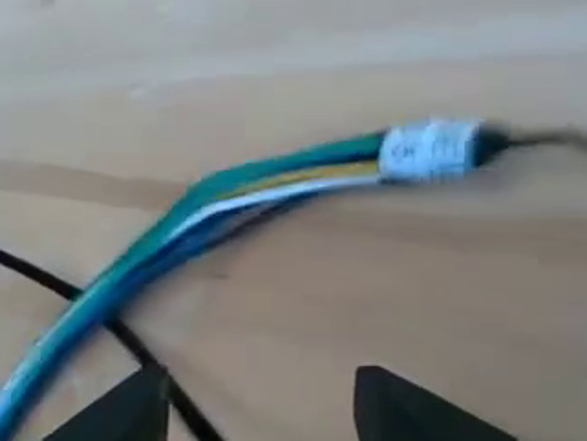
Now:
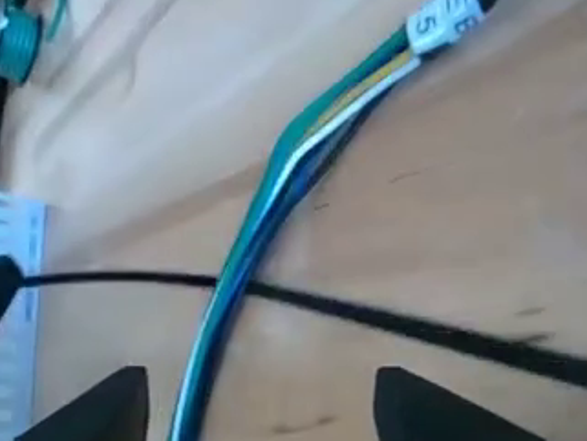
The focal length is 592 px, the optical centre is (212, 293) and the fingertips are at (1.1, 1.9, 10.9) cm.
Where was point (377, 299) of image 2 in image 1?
[225, 416]
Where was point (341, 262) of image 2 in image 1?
[221, 349]
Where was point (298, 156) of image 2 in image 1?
[213, 204]
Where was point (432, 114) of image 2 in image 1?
[375, 247]
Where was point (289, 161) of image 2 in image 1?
[201, 204]
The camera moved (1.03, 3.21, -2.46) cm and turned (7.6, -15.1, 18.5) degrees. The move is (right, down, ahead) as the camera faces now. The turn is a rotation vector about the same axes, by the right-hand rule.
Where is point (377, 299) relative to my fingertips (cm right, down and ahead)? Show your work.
Same point in image 1: (225, 416)
Lens distortion: small
With the camera's turn undone = (225, 416) rotated by (-7.6, 15.1, -18.5) degrees = (443, 470)
Disparity in y = 470 - 299 = 171 px
Pixels from centre = 470 - 293 = 177 px
Depth = (focal length · move down - pixels from centre · move ahead) / disparity = (592 · 3.21 - 177 · (-2.46)) / 171 = (1900.32 - (-435.42)) / 171 = 2335.74 / 171 = 13.7 cm
Right of the camera = (x - centre x) · depth / focal length = (377 - 212) · 13.7 / 592 = 3.8 cm
Down from the camera = (y - centre y) · depth / focal length = (299 - 293) · 13.7 / 592 = 0.1 cm
Offset = (right, down, depth) - fingertips = (3.8, 0.1, 13.7) - (1.1, 1.9, 10.9) = (2.7, -1.8, 2.8) cm
Would the fingertips close on that exact spot? no
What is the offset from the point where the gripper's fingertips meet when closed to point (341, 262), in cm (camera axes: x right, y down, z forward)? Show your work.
Same point in image 1: (221, 349)
Lens distortion: small
With the camera's turn undone = (221, 349) rotated by (-7.6, 15.1, -18.5) degrees = (413, 401)
Disparity in y = 401 - 262 = 139 px
Pixels from centre = 401 - 293 = 108 px
Depth = (focal length · move down - pixels from centre · move ahead) / disparity = (592 · 3.21 - 108 · (-2.46)) / 139 = (1900.32 - (-265.68)) / 139 = 2166 / 139 = 15.6 cm
Right of the camera = (x - centre x) · depth / focal length = (341 - 212) · 15.6 / 592 = 3.4 cm
Down from the camera = (y - centre y) · depth / focal length = (262 - 293) · 15.6 / 592 = -0.8 cm
Offset = (right, down, depth) - fingertips = (3.4, -0.8, 15.6) - (1.1, 1.9, 10.9) = (2.3, -2.7, 4.7) cm
Would the fingertips close on that exact spot? no
